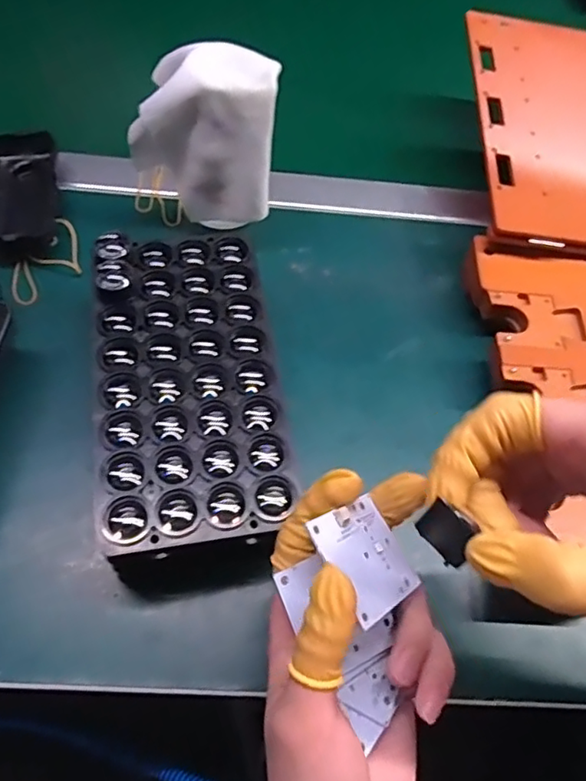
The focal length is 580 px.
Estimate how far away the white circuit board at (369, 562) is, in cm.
23.7
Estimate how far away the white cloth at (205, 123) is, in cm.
40.3
